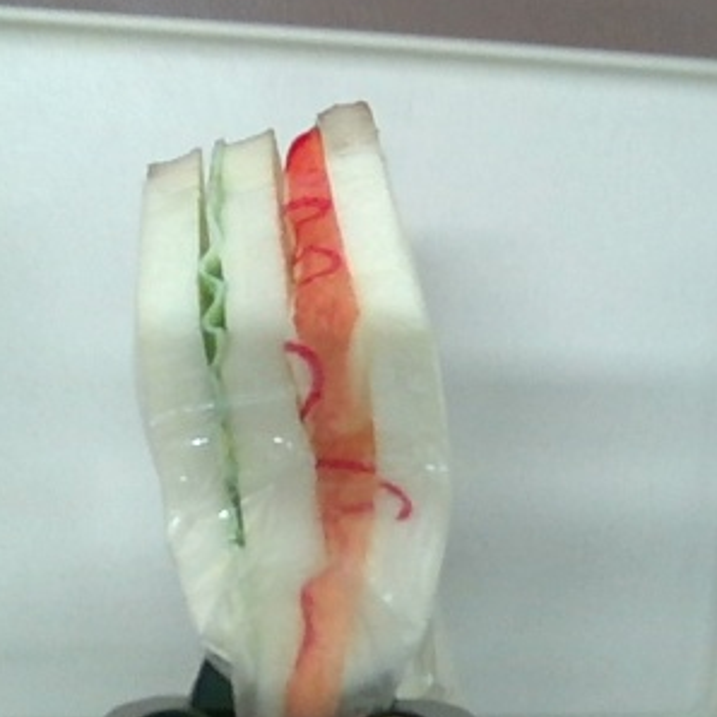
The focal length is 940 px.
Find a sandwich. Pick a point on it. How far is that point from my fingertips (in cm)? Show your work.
Where the fingertips would meet: pixel (310, 658), depth ≈ 16.3 cm
Sandwich: pixel (292, 422), depth ≈ 14.7 cm
Forward = object depth - fingertip depth = 14.7 - 16.3 = -1.6 cm
Right of the fingertips ≈ -0.2 cm
Down from the fingertips ≈ -4.2 cm
Distance = √(forward² + right² + down²) = √((-1.6)² + (-0.2)² + (-4.2)²) = 4.5 cm
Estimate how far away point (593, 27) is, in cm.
32.2
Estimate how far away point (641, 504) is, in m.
0.353
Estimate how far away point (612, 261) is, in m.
0.336
